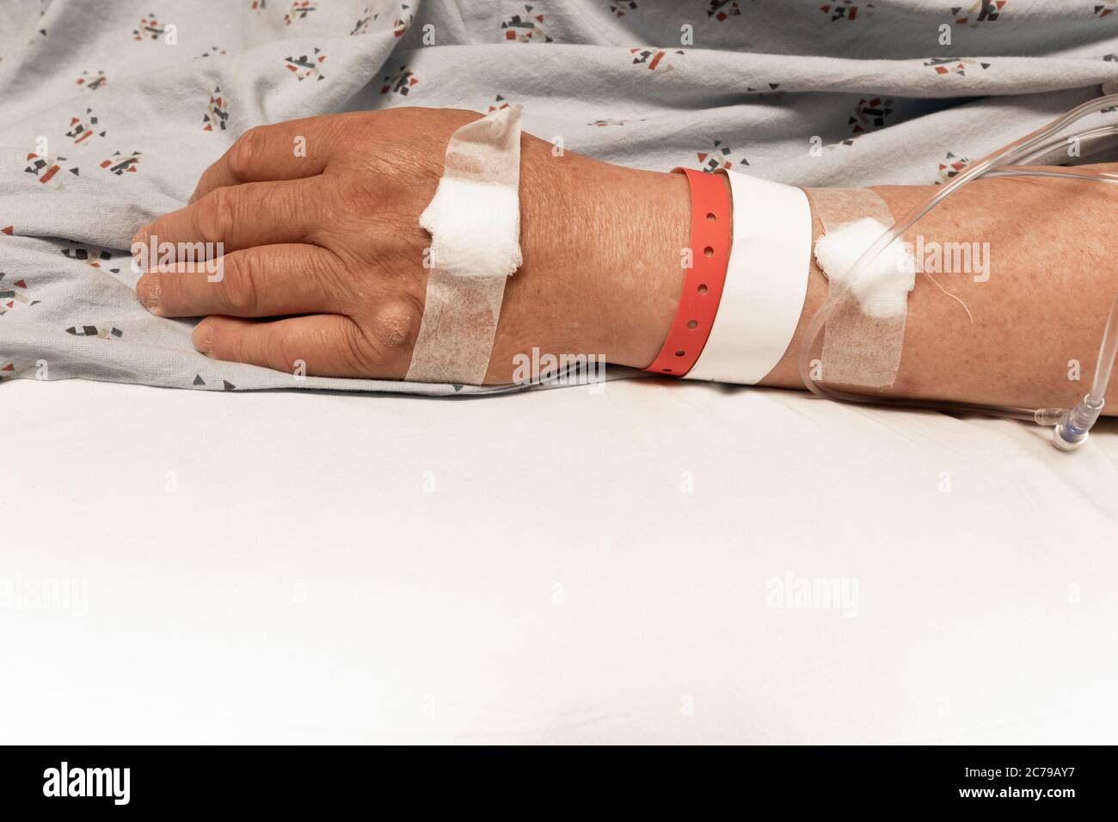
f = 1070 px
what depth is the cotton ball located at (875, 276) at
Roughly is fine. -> Around 388 mm.
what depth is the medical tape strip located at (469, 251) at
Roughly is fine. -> Around 375 mm.
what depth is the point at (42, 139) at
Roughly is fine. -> Around 470 mm.
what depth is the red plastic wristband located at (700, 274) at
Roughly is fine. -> Around 393 mm.
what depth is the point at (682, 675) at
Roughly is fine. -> Around 327 mm.
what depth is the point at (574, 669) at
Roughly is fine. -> Around 327 mm.
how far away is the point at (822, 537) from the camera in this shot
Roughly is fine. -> Roughly 359 mm from the viewpoint.
